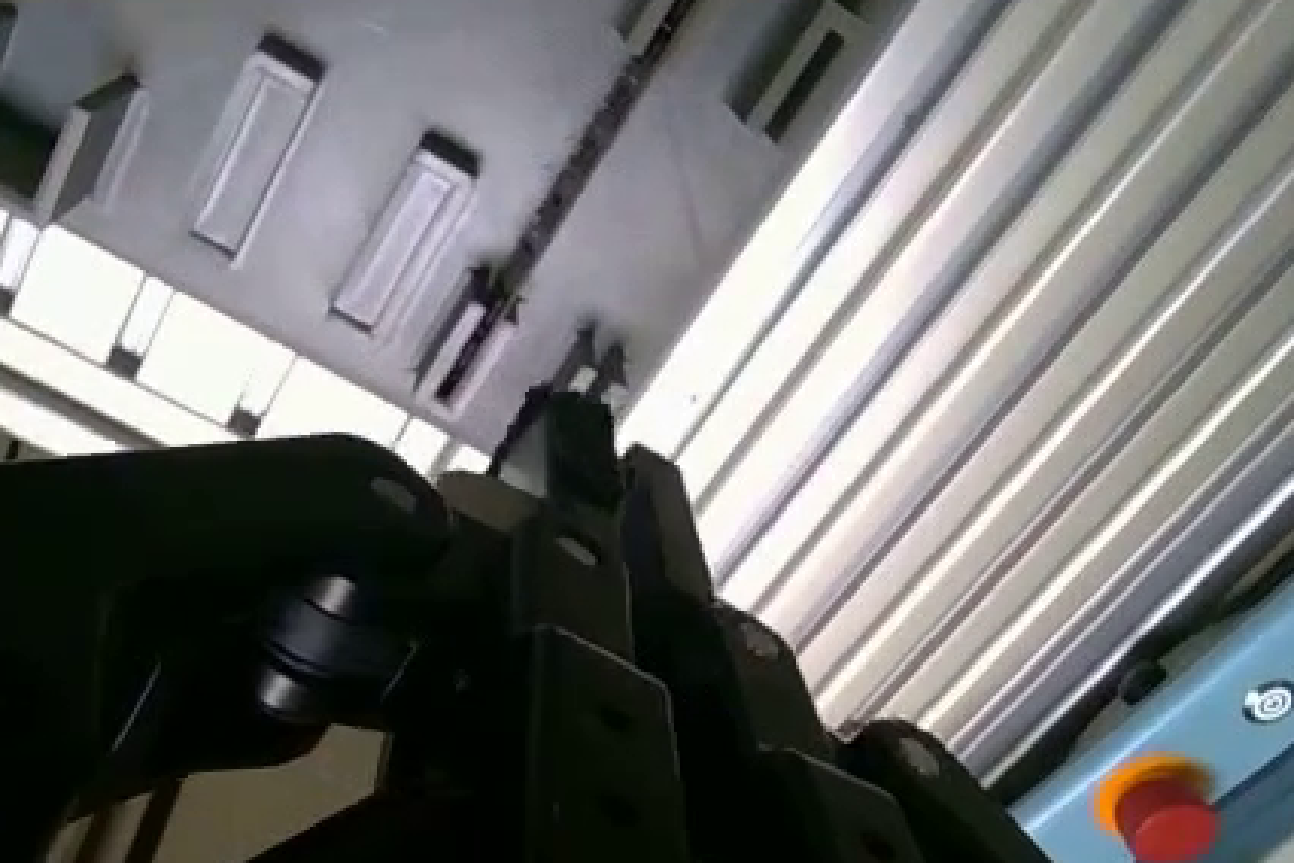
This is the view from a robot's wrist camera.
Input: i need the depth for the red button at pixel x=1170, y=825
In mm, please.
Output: 382 millimeters
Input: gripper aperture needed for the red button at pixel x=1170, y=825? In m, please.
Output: 0.027 meters
